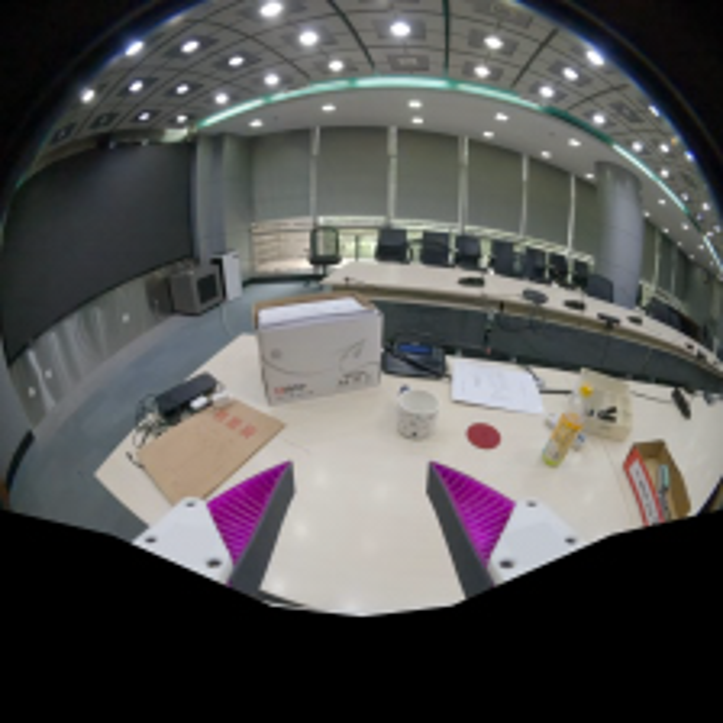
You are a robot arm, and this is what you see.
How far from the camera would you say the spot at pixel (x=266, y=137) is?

386.5 centimetres.

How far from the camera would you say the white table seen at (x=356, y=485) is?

51.2 centimetres.

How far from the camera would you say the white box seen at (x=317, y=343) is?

68.0 centimetres.

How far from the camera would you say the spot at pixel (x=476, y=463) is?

55.4 centimetres.

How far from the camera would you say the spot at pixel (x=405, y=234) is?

457.9 centimetres.

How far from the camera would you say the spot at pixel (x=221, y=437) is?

60.0 centimetres.

